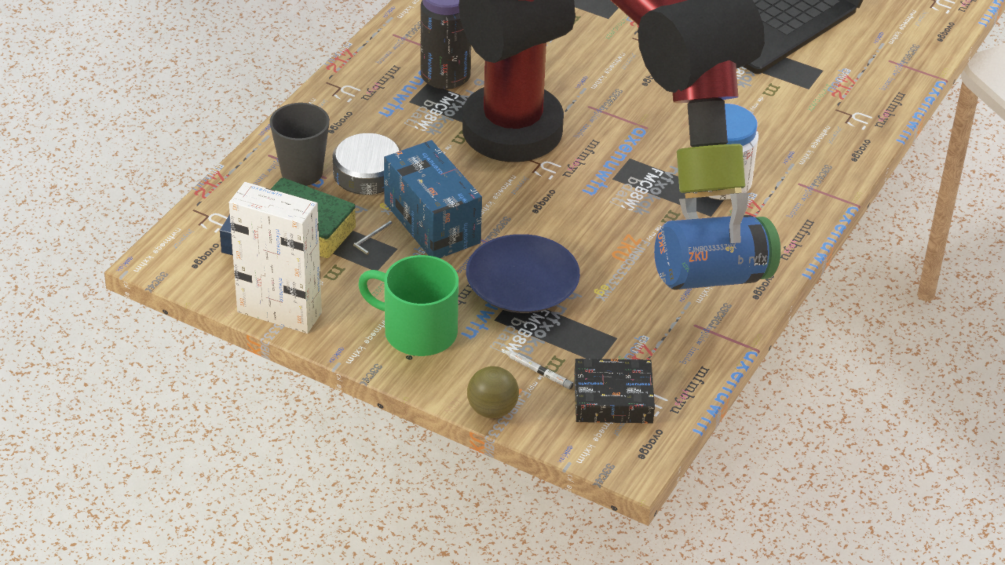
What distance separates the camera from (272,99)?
3.857 metres

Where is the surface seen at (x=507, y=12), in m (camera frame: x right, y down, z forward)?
(0.006, -0.317, 2.591)

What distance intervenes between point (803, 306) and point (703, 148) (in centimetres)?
112.1

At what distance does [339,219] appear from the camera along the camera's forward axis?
259.1 centimetres

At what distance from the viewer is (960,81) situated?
394.6 centimetres

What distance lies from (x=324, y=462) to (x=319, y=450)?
25 mm

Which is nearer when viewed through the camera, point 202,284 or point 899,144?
point 202,284

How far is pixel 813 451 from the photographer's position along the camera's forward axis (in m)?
3.274

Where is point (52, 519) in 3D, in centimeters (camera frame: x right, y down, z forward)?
(-64.0, 33.8, 313.8)

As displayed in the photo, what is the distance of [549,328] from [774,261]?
267mm

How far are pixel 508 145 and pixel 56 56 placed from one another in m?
1.477

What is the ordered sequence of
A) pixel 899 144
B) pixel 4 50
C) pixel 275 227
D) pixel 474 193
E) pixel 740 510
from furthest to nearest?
1. pixel 4 50
2. pixel 740 510
3. pixel 899 144
4. pixel 474 193
5. pixel 275 227

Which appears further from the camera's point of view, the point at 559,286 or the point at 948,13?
the point at 948,13

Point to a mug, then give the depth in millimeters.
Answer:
(417, 304), 2428 millimeters

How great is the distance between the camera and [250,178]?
8.851 ft

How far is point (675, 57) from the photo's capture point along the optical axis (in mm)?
2423

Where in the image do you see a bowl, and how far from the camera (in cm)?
(523, 273), 257.9 cm

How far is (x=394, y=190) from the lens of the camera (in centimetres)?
262.7

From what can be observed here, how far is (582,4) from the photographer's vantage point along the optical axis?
2.982m
